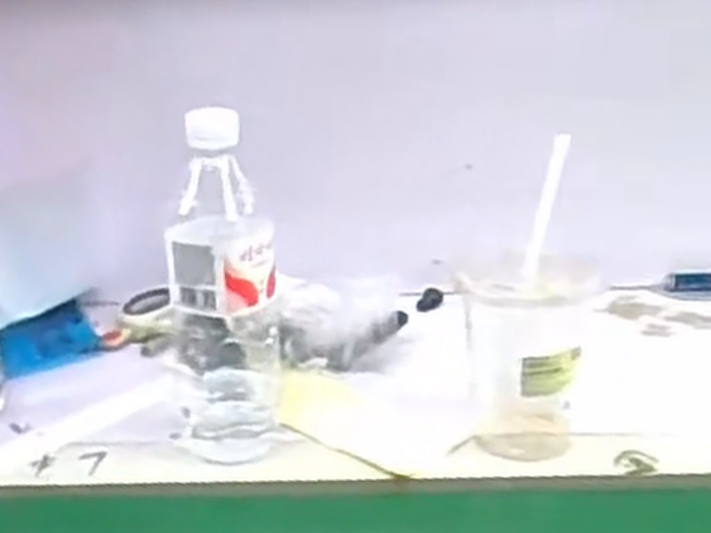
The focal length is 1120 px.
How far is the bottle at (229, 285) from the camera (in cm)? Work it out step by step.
Edges: (208, 106), (238, 462)
Actual size ~ 23.2 cm
Size in the image = sqrt((238 - 208)**2 + (462 - 106)**2) = 357 px
Depth = focal length * actual size / size in the image = 1120 * 23.2 / 357 = 72.8 cm
